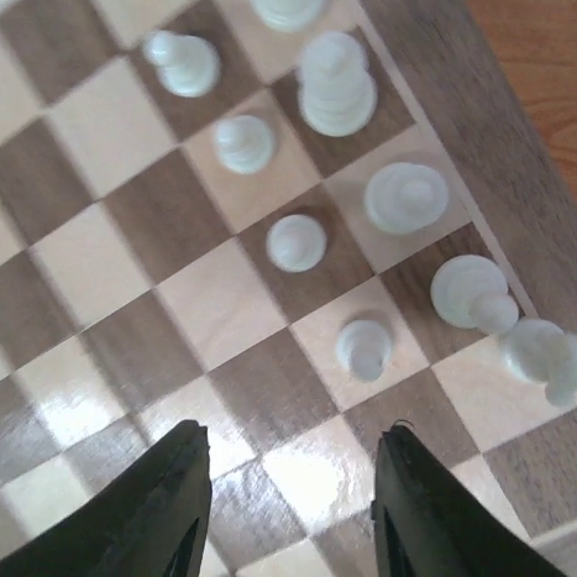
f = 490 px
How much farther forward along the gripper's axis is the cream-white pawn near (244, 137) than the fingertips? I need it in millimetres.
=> 50
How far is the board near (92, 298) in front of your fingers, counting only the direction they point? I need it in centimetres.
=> 6.0
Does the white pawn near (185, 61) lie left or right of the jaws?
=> left
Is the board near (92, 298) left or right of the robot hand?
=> left
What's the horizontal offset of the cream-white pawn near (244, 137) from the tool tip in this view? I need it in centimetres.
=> left by 1.4
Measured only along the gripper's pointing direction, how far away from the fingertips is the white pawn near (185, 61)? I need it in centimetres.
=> 6.3
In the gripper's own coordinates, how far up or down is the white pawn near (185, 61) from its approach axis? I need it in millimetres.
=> up by 69
